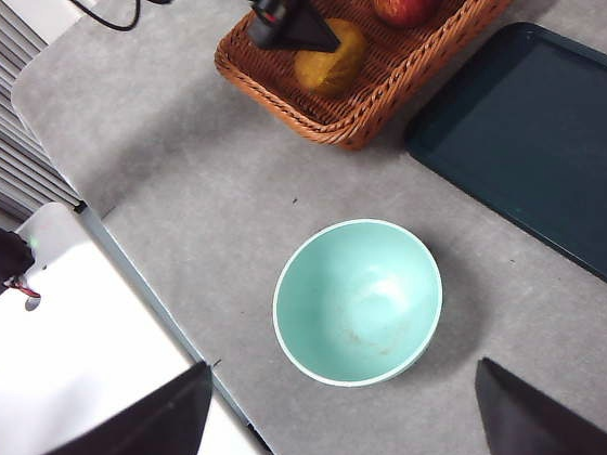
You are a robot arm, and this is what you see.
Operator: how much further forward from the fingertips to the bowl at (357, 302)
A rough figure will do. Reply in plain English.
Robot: The axial distance from the jaws to the bowl at (357, 302) is 24 cm.
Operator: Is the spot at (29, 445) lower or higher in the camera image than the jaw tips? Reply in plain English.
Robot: In the camera image, the spot at (29, 445) appears lower than the jaw tips.
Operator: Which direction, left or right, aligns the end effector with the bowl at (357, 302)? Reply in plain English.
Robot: To center on the bowl at (357, 302), the arm must translate right.
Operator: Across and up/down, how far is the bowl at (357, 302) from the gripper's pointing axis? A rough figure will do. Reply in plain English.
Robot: Aligning the claw with the bowl at (357, 302) in the end effector's frame takes 1 cm right and 10 cm down.
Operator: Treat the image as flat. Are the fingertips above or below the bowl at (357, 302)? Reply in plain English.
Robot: The fingertips appear below the bowl at (357, 302) in the image.
